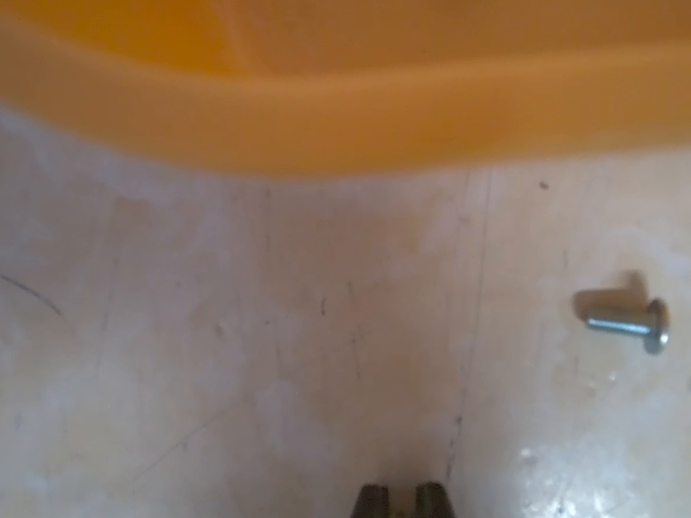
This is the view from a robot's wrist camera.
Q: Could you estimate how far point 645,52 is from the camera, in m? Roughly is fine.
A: Depth: 0.08 m.
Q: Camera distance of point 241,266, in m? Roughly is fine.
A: 0.10 m or so.
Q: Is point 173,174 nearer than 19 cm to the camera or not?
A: yep
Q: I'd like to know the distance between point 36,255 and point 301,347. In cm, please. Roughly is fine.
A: Around 7 cm, point to point.
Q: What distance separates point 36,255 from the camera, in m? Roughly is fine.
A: Maybe 0.11 m.
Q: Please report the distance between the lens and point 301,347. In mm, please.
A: Somewhere near 98 mm.
